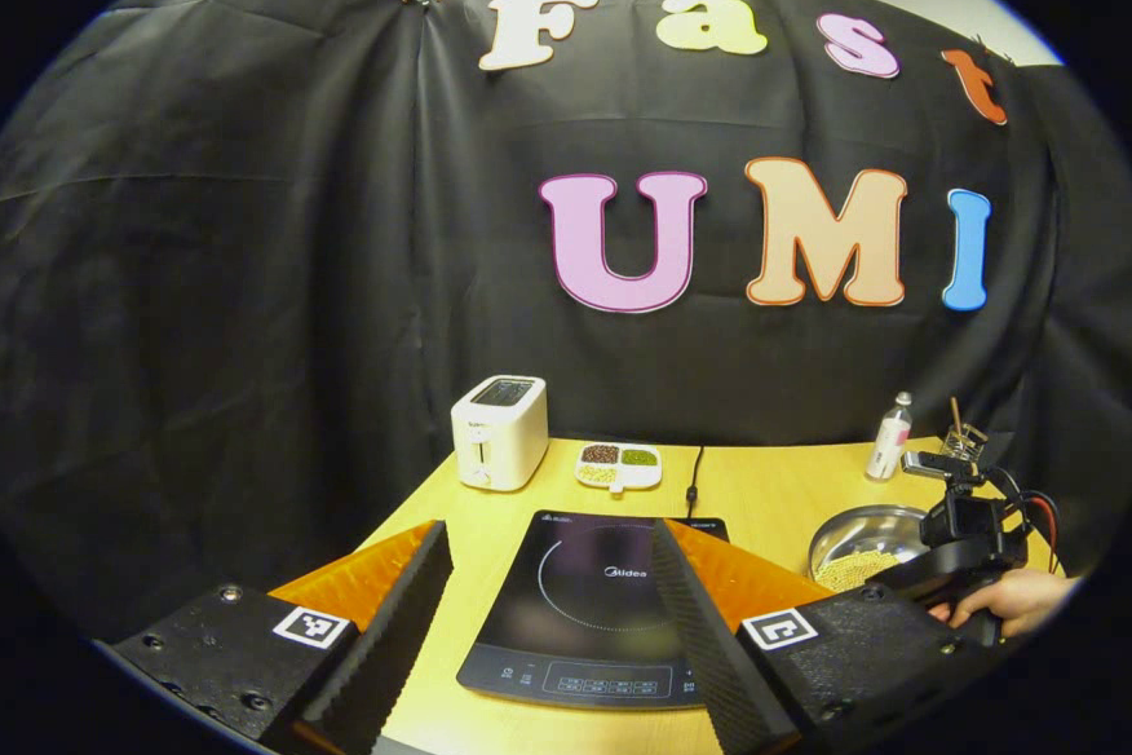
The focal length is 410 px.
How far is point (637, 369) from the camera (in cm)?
80.1
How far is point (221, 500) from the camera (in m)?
0.428
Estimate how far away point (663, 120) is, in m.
0.673
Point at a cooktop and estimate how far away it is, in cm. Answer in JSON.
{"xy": [579, 609], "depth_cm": 34.8}
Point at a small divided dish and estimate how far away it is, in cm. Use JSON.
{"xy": [618, 463], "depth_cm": 73.8}
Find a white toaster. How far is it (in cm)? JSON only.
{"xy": [499, 431], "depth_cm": 62.3}
